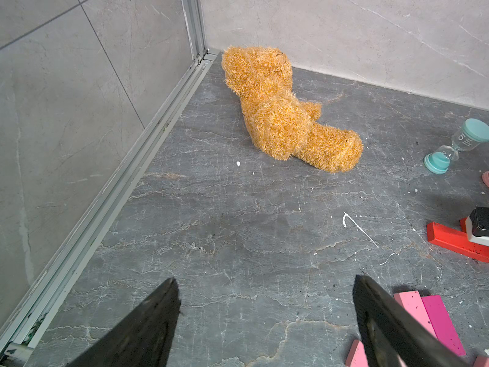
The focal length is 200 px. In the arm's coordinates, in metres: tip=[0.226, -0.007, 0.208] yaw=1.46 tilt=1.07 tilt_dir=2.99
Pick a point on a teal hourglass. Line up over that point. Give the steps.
Teal hourglass: pixel (458, 144)
Where the gripper would land: (255, 313)
Offset right in the picture ≈ 0.341 m
Offset up in the picture ≈ 0.229 m
Picture right, in the arm's axes = (cos(yaw), sin(yaw)) = (cos(1.46), sin(1.46)) = (0.111, 0.994)
Picture up, in the arm's axes = (-sin(yaw), cos(yaw)) = (-0.994, 0.111)
Move = offset right × picture right + offset up × picture up = 0.341 × (0.111, 0.994) + 0.229 × (-0.994, 0.111) = (-0.190, 0.364) m
New position = tip + move = (0.226, -0.007) + (-0.190, 0.364) = (0.036, 0.357) m
Length of the move = √((-0.190)² + 0.364²) = 0.411 m
Lined up already (within 0.02 m)? 0.411 ≥ 0.02, so no
